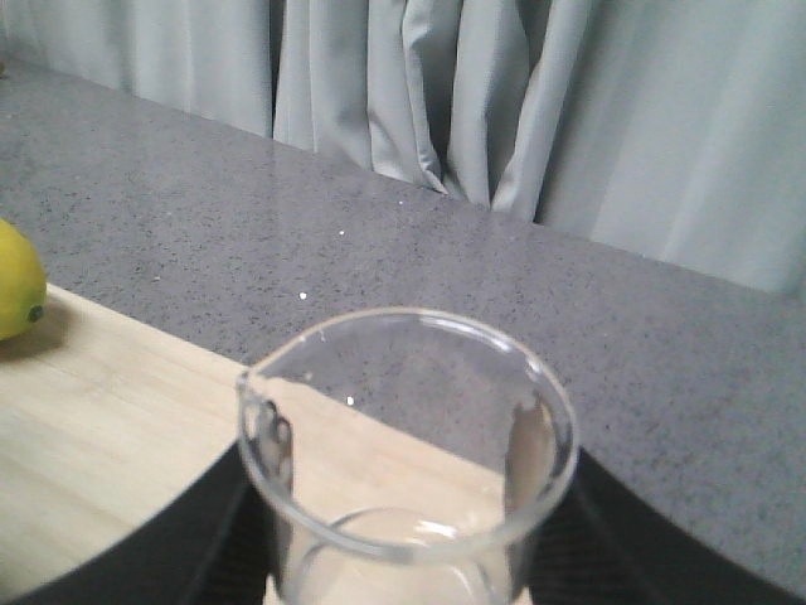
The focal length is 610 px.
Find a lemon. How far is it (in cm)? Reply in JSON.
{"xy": [11, 285], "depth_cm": 27.6}
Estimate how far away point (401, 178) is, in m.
0.600
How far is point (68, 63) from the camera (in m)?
0.725
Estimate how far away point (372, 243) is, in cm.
48.0
